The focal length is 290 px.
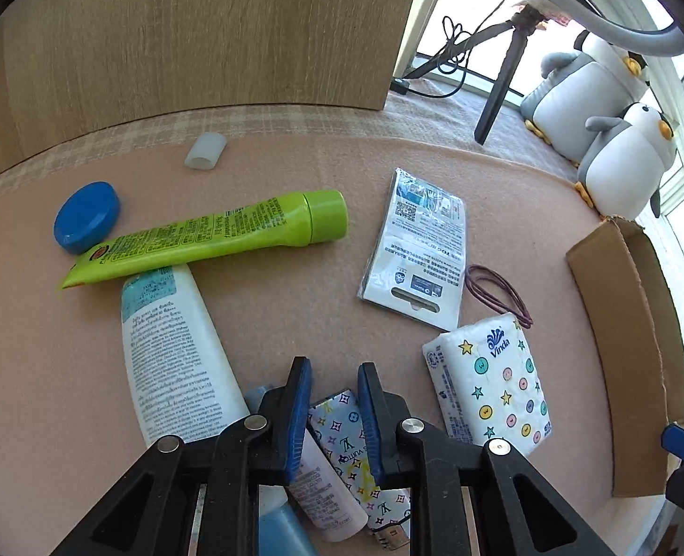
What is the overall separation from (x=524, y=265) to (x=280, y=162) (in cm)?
19.3

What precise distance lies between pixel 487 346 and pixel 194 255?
0.138 meters

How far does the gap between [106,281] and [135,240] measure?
30 millimetres

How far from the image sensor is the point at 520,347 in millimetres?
123

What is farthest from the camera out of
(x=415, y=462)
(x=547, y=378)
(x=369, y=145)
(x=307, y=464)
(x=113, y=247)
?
(x=369, y=145)

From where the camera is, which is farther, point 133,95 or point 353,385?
point 133,95

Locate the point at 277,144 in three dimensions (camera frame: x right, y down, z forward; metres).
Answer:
(-0.046, -0.097, 0.190)

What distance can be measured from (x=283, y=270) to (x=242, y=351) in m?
0.046

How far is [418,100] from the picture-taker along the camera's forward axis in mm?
282

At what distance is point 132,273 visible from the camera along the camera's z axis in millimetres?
108

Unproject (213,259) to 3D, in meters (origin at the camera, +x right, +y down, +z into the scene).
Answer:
(-0.066, -0.010, 0.139)

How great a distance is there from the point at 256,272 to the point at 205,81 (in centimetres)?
18.0

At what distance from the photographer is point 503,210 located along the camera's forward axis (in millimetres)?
215

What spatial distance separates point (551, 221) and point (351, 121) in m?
0.217

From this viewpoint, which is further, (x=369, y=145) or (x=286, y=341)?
(x=369, y=145)

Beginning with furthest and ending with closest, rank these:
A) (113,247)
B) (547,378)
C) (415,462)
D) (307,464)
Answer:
1. (547,378)
2. (113,247)
3. (307,464)
4. (415,462)

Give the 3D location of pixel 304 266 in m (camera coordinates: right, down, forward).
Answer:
(-0.019, -0.006, 0.148)

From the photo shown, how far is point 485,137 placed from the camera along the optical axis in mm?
263

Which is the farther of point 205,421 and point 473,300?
point 473,300

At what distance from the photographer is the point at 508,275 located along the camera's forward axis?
181 millimetres

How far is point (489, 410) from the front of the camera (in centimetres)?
10.5

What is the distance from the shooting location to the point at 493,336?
12.1 centimetres

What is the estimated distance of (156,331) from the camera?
0.096m
